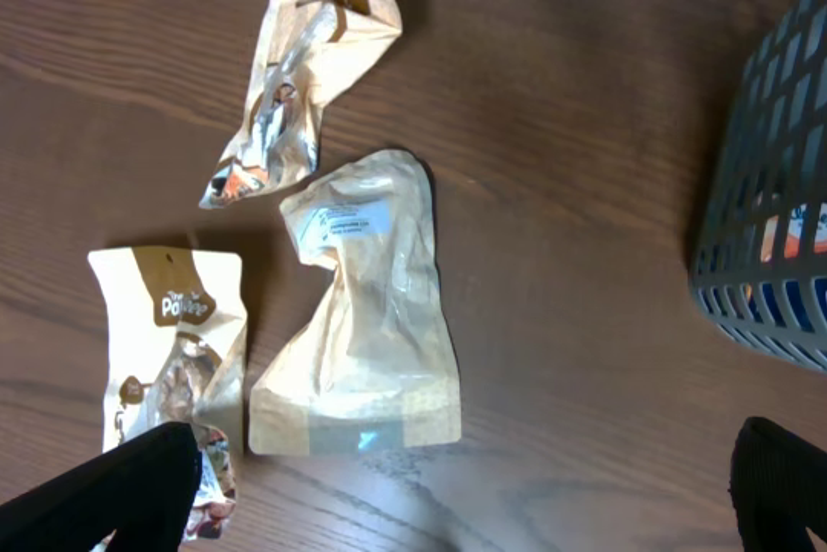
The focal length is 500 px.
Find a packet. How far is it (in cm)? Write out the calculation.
Position in the image: (356, 391)
Edge pixels: (338, 169), (356, 450)
Size in the image = sqrt((356 - 338)^2 + (450 - 169)^2) = 282 px
Actual size ≈ 20.9 cm
Depth = focal length * actual size / size in the image = 500 * 20.9 / 282 = 37.1 cm
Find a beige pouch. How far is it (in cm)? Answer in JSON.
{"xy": [172, 289], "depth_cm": 38.7}
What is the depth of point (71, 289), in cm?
41.1
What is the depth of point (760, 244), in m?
0.249
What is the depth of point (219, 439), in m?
0.357
